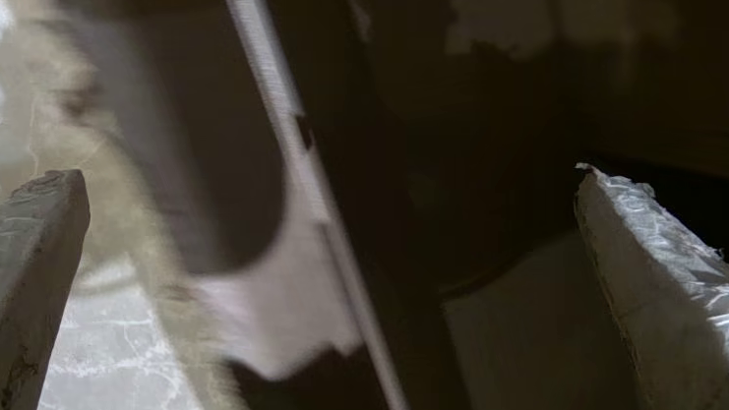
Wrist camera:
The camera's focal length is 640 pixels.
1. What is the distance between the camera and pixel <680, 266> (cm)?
approximately 9.3 centimetres
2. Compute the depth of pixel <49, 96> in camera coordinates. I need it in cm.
approximately 45.0 centimetres
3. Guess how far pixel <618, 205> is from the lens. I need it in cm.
approximately 10.7 centimetres
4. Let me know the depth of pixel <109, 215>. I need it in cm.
approximately 48.5 centimetres
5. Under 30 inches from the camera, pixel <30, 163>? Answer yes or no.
yes
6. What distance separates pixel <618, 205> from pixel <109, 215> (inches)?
approximately 17.7 inches
